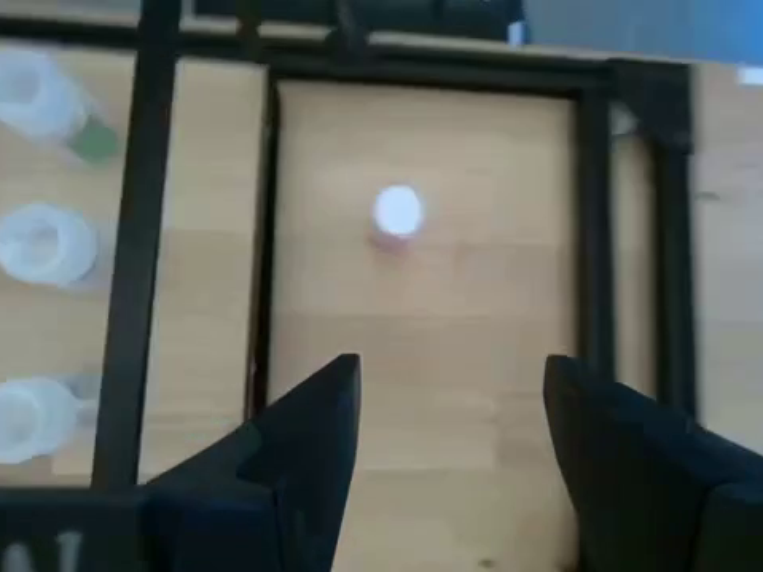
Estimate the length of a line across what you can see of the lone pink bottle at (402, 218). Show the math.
Actual span ~ 2.7 cm
Endpoints: (373, 218), (424, 218)
Apparent span = 424 - 373 = 51 px
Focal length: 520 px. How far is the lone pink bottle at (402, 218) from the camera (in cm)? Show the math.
Depth = focal length * actual span / apparent span = 520 * 2.7 / 51 = 27.5 cm
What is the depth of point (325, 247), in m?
0.326
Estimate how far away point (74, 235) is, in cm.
21.0
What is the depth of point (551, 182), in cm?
34.7
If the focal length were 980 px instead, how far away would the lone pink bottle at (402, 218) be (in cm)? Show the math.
Depth = focal length * actual span / apparent span = 980 * 2.7 / 51 = 51.9 cm
